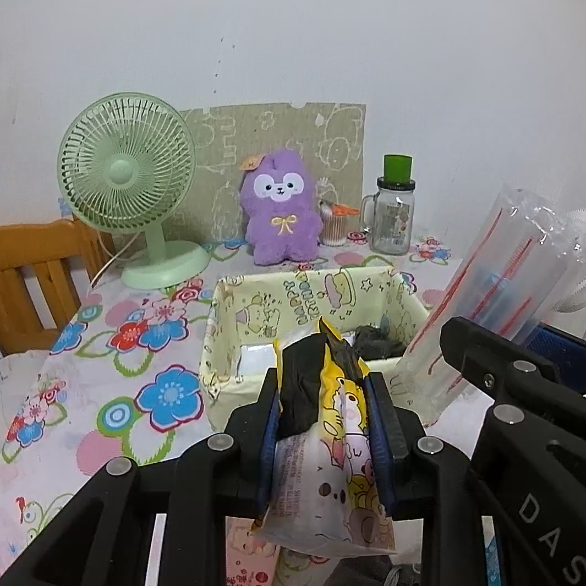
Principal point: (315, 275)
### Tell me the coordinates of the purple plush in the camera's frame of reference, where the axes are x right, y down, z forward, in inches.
(-3.1, -6.4, 22.7)

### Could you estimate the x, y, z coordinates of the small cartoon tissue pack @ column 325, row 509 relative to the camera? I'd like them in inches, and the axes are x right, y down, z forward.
(0.0, 1.9, 2.6)

